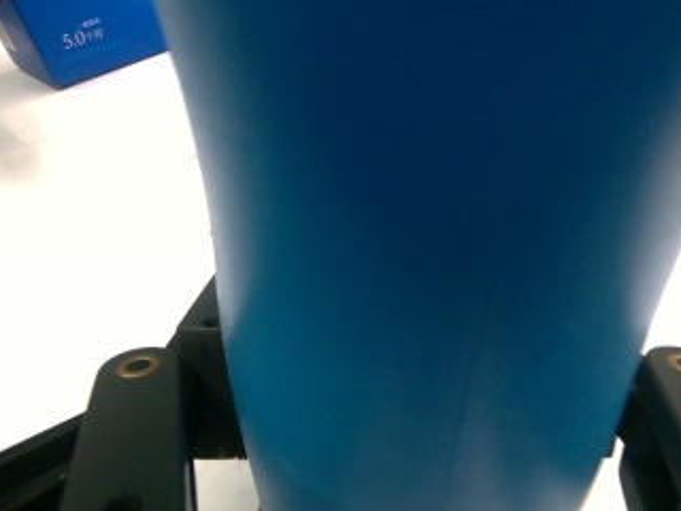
In three-dimensional space, how far apart are point column 158, row 126 and the bottle at column 426, row 243, in centimeters? Roughly is fine. Leave out the unit. Answer: 34
Find the depth of the bottle at column 426, row 243. Measure in centimeters. Roughly is fine. Leave out the unit. Answer: 5
Depth to point column 669, row 418, please. Measure in centimeters. Roughly is fine. Leave out the unit. Answer: 6
What's the distance to point column 158, row 126 from the camera position, in centimeters? Roughly is fine. Leave out the unit. Answer: 34
Point column 113, row 137 from point column 79, row 339, distance, in centimeters? Roughly is fine. Leave out the unit. Answer: 19
Camera-to-point column 177, row 258 range, in centimeters? Roughly is fine. Leave out the unit. Answer: 24
distance from camera to point column 113, row 137, in centimeters? Roughly is fine. Leave out the unit. Answer: 34
